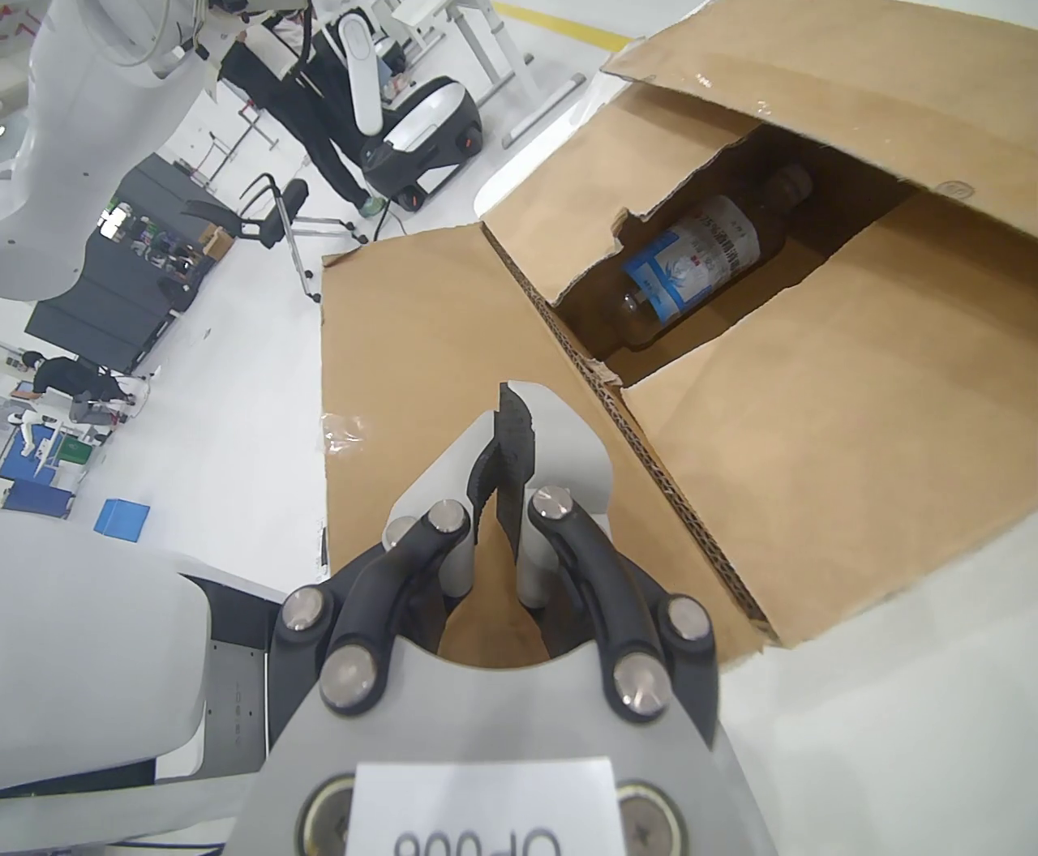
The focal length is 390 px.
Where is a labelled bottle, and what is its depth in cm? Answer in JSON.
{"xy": [715, 245], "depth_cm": 27.5}
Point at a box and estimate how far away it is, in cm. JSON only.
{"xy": [834, 429], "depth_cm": 12.5}
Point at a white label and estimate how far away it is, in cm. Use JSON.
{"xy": [538, 806], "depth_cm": 4.3}
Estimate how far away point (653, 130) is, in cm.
21.2
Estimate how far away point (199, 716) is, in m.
0.31
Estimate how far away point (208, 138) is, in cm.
424.4
